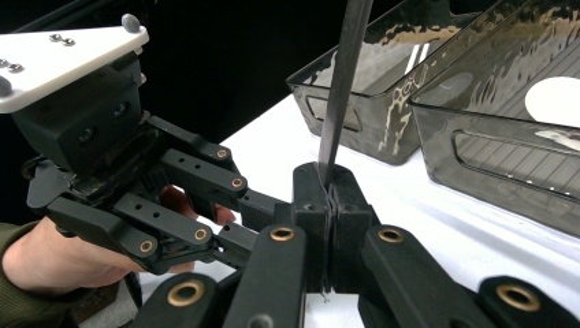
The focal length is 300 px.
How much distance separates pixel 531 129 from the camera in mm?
146

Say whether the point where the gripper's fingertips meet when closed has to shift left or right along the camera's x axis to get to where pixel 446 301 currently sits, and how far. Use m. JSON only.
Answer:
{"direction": "right", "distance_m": 0.018}

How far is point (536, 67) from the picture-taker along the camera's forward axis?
0.932ft

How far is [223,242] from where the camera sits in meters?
0.129

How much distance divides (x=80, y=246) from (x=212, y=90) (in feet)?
2.713

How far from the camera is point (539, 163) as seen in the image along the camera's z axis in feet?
0.689

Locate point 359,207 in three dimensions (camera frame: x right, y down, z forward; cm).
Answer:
(1.8, 1.1, 7.7)

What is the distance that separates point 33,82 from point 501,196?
0.826 ft

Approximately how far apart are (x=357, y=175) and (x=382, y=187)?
1.31 inches

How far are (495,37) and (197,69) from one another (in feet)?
2.645

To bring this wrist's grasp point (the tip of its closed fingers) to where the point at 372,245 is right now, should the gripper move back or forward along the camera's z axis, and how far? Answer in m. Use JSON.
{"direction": "back", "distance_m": 0.046}

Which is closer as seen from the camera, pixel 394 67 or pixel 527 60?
pixel 527 60

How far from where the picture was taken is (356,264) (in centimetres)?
7.8

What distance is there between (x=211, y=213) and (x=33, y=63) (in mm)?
112

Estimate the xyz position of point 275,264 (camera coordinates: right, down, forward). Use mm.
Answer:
(-3, 20, 59)

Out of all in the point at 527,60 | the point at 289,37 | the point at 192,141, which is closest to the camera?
the point at 192,141

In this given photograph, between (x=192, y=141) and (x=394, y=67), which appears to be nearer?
(x=192, y=141)

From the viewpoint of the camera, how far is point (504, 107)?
273 millimetres

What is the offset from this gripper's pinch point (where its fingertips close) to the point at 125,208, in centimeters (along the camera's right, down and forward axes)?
(-8.5, 1.4, 2.5)

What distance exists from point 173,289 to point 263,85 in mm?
1002

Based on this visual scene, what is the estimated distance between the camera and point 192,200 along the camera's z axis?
0.186 meters

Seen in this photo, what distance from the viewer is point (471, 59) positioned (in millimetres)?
233

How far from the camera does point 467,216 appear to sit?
206 mm

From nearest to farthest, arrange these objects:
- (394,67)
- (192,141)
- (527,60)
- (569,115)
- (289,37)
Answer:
(192,141), (569,115), (527,60), (394,67), (289,37)

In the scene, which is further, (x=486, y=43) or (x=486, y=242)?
(x=486, y=43)

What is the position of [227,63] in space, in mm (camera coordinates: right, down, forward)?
(-193, -314, 928)

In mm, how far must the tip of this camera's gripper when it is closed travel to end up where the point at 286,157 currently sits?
263
